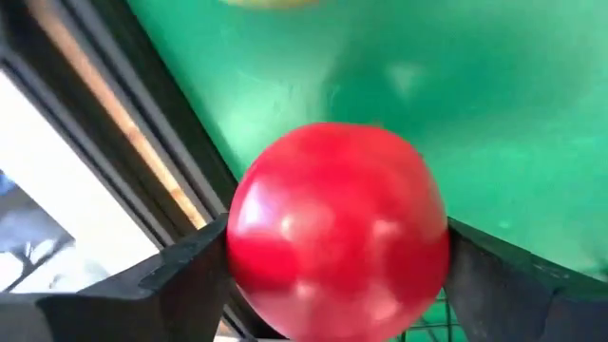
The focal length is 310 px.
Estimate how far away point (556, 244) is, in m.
0.159
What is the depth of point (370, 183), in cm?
7.5
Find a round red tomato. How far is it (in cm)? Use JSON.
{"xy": [338, 223], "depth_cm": 7.3}
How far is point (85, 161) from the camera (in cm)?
18.4
